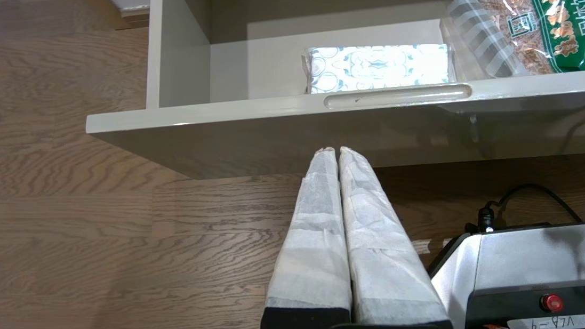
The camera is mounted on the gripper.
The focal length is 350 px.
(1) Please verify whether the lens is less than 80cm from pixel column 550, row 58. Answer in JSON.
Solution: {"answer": true}
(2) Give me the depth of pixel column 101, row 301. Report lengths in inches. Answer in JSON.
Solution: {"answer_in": 36.0}
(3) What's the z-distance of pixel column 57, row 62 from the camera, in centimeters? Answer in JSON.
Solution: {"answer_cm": 112.3}
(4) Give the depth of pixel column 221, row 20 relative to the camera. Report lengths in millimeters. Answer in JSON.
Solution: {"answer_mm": 588}
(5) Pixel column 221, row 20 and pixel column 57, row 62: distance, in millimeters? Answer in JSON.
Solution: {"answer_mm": 819}
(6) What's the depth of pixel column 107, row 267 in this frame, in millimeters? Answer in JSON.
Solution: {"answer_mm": 928}
